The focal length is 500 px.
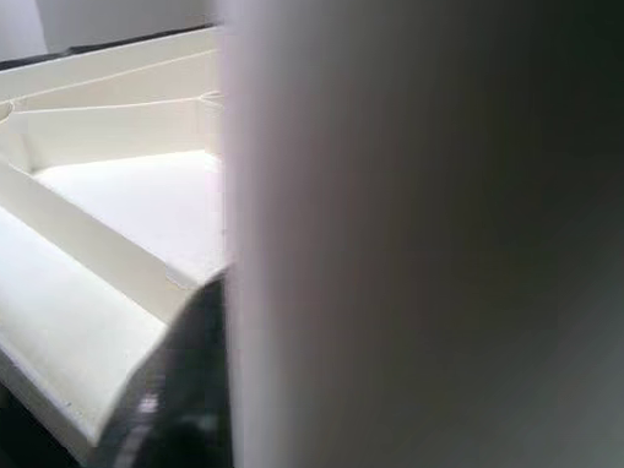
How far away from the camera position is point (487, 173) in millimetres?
52

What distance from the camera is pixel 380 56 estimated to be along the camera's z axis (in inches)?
1.91

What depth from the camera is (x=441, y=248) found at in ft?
0.183

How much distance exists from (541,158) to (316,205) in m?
0.024

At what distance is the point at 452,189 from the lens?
0.173 ft

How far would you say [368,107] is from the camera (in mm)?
50

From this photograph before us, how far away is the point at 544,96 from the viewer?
48 mm

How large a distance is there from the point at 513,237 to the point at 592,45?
2.1 cm

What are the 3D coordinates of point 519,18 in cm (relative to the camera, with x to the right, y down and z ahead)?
(1.9, -2.0, 4.6)

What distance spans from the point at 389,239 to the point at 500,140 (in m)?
0.016

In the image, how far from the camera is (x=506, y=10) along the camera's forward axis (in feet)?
0.149

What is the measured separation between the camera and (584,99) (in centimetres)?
4.8

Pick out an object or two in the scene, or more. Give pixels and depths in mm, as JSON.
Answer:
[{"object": "table leg", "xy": [470, 233], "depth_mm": 55}]

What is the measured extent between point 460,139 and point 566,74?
0.012 m

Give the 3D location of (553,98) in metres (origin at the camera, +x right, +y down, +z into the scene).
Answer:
(0.024, -0.013, 0.048)
